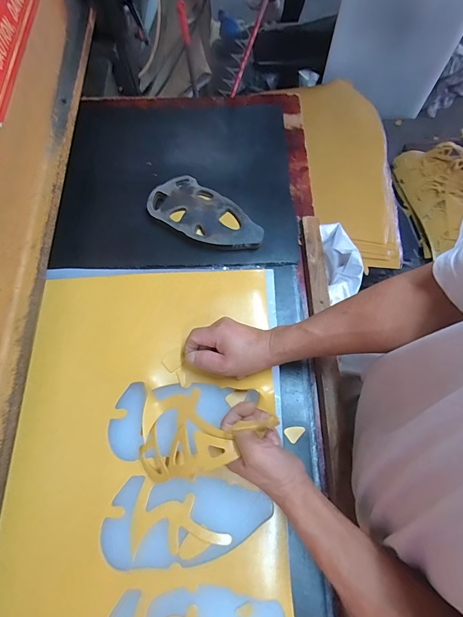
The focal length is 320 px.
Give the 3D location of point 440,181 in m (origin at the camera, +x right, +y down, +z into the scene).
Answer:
(1.016, -0.617, 1.568)

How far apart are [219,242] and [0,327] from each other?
0.363 m

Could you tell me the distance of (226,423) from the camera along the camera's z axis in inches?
15.95

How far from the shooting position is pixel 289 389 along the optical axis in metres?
0.523

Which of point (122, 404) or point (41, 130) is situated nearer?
point (122, 404)

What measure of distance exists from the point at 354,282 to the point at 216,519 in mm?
833

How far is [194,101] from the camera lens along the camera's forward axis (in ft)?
2.488

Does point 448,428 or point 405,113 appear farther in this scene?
point 405,113

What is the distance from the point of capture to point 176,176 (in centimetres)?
65.4

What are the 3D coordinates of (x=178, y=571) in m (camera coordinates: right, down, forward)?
(-0.068, 0.338, 0.414)

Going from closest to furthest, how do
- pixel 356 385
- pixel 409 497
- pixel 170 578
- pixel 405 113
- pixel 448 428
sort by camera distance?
pixel 448 428 → pixel 409 497 → pixel 170 578 → pixel 356 385 → pixel 405 113

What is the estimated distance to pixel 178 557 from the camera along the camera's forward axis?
419 millimetres

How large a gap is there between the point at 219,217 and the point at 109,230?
0.207 meters

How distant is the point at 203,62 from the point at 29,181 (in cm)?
152.8

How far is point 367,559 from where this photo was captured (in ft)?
1.060

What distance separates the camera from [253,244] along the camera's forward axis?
1.934 ft

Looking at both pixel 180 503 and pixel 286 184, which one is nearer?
pixel 180 503

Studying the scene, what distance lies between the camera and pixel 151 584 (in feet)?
1.342

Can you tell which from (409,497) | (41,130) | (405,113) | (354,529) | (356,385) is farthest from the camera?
(405,113)

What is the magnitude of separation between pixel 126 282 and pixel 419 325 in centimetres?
44.0

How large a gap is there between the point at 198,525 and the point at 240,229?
473 mm

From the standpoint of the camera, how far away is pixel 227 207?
0.615 metres

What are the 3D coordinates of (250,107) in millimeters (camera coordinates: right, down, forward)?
(45, -466, 749)
